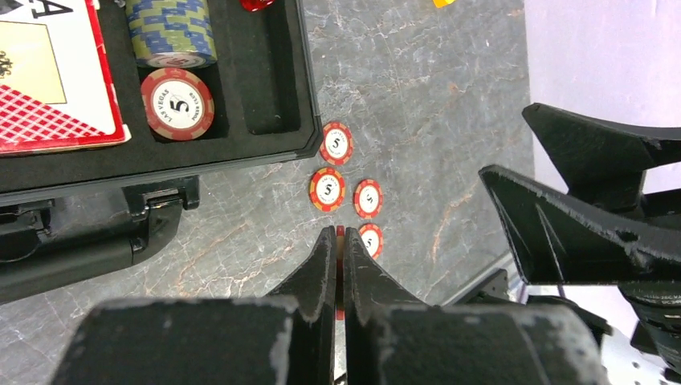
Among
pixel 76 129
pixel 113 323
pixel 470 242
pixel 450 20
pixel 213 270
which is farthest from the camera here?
pixel 470 242

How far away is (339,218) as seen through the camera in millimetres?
328

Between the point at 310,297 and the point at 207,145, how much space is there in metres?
0.14

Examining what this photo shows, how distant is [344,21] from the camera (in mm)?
326

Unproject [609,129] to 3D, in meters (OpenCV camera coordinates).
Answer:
(0.184, -0.045, 0.241)

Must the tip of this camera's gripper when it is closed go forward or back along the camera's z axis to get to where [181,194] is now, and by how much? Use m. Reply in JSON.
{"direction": "forward", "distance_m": 0.037}

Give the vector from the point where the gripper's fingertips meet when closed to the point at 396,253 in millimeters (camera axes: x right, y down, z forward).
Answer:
(58, 47, 235)

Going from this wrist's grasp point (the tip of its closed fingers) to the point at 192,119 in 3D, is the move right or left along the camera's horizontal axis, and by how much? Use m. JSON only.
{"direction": "left", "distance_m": 0.084}

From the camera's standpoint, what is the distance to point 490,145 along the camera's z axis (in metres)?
0.52

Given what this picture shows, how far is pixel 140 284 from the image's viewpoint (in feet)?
0.72

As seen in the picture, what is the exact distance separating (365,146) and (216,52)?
0.606 feet

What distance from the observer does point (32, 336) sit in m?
0.19

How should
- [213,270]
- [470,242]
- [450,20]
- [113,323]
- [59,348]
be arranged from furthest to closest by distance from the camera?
[470,242] → [450,20] → [213,270] → [59,348] → [113,323]

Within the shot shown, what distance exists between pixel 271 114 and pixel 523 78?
0.53 metres

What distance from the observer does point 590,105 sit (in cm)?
58.1

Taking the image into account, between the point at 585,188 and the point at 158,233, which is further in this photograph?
the point at 585,188

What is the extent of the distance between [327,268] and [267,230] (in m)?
0.19

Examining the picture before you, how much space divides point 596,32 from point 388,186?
0.48 m

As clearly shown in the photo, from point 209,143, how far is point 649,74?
0.65 metres

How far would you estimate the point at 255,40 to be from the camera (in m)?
0.23

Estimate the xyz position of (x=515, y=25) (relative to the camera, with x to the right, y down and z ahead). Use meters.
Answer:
(0.282, -0.279, 0.571)

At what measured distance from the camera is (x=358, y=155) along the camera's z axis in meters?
0.34

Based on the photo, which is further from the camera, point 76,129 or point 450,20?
point 450,20

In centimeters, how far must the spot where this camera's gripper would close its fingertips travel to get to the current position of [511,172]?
12.1

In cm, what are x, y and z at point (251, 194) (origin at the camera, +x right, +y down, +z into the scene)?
(-7.3, 0.1, 26.9)

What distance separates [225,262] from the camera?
10.08 inches

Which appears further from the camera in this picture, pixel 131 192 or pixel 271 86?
pixel 271 86
